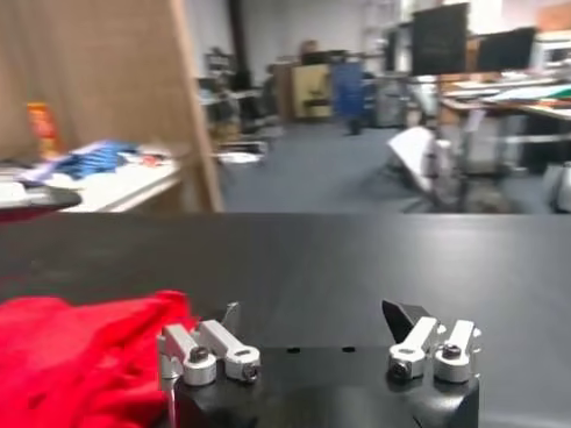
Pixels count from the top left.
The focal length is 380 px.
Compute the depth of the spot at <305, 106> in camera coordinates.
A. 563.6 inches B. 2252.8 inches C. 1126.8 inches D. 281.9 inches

D. 281.9 inches

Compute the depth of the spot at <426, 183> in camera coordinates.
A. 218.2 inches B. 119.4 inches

B. 119.4 inches

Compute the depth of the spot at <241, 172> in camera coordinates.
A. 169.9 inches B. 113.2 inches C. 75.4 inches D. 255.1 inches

A. 169.9 inches

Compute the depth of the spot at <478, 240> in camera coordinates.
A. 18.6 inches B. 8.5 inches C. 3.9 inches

A. 18.6 inches

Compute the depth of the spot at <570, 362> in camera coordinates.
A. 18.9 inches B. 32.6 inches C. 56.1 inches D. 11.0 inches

D. 11.0 inches

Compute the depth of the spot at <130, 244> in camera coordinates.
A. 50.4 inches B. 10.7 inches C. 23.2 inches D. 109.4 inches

C. 23.2 inches

